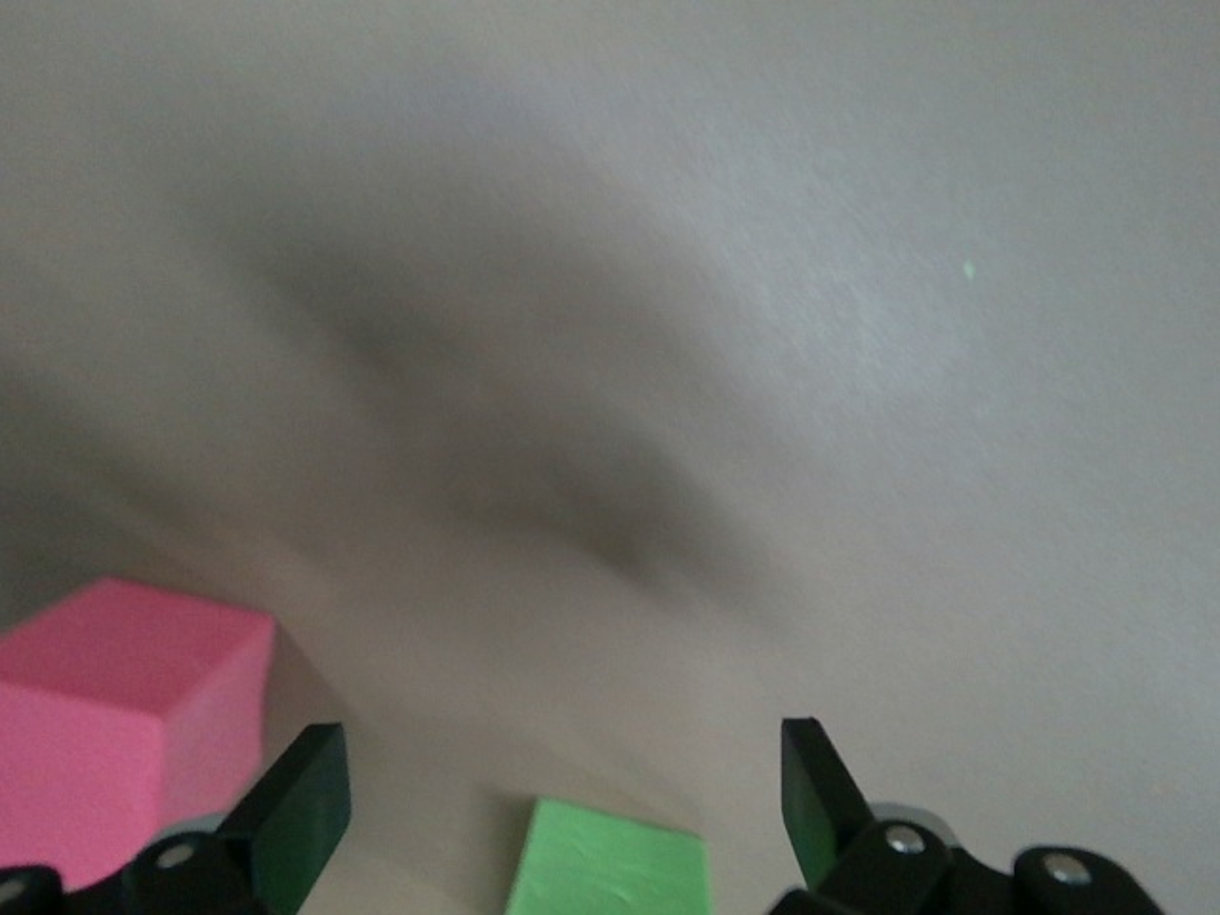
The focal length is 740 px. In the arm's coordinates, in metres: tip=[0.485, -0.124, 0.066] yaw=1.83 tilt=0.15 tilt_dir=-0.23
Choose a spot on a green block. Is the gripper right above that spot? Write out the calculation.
Green block: pixel (591, 862)
Where the gripper would land: (594, 594)
Gap right in the image: about 0.000 m
Gap up in the image: about -0.082 m
Image right, in the arm's axes = (cos(yaw), sin(yaw)) = (cos(1.83), sin(1.83)) = (-0.256, 0.967)
Image up, in the arm's axes = (-sin(yaw), cos(yaw)) = (-0.967, -0.256)
Move = gap right * image right + gap up * image up = 0.000 * (-0.256, 0.967) + (-0.082) * (-0.967, -0.256) = (0.079, 0.021) m
Goal = tip + move = (0.485, -0.124) + (0.079, 0.021) = (0.564, -0.103) m
Length of the move = sqrt(0.079^2 + 0.021^2) = 0.082 m
Lined up (within 0.02 m)? 0.082 >= 0.02, so no
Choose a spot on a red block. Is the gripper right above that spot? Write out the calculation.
Red block: pixel (134, 685)
Where the gripper would land: (594, 594)
Gap right in the image: about -0.120 m
Gap up in the image: about -0.008 m
Image right, in the arm's axes = (cos(yaw), sin(yaw)) = (cos(1.83), sin(1.83)) = (-0.256, 0.967)
Image up, in the arm's axes = (-sin(yaw), cos(yaw)) = (-0.967, -0.256)
Move = gap right * image right + gap up * image up = -0.120 * (-0.256, 0.967) + (-0.008) * (-0.967, -0.256) = (0.038, -0.114) m
Goal = tip + move = (0.485, -0.124) + (0.038, -0.114) = (0.523, -0.238) m
Length of the move = sqrt(0.038^2 + (-0.114)^2) = 0.120 m
Lined up (within 0.02 m)? 0.120 >= 0.02, so no
